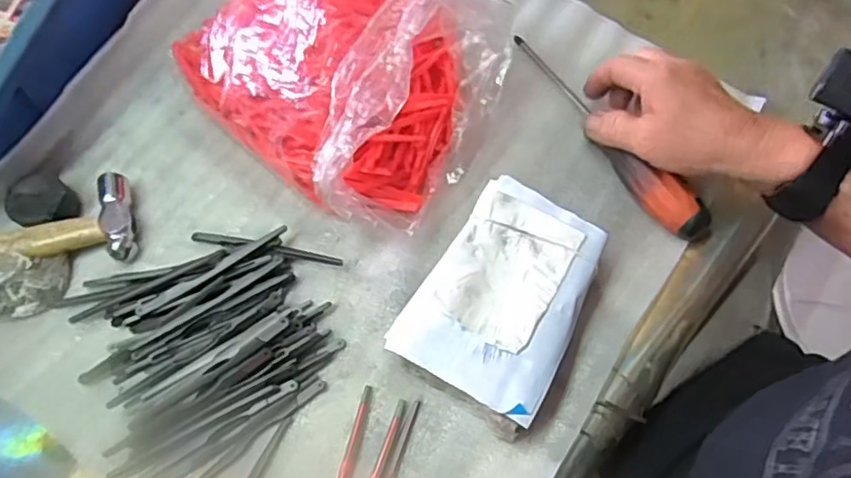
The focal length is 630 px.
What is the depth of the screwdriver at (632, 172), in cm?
44.7
